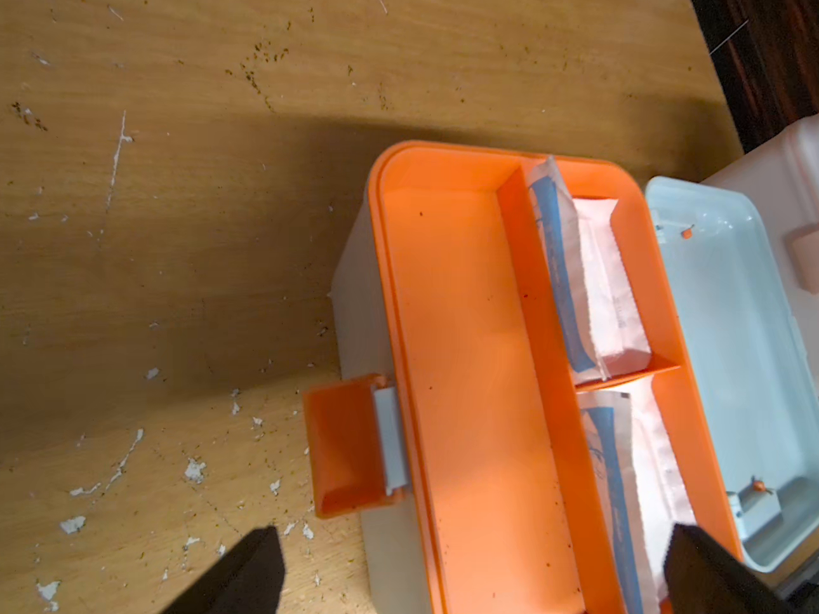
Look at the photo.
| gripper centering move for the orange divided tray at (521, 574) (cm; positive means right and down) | [2, 9] |
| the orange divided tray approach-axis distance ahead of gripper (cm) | 5 |
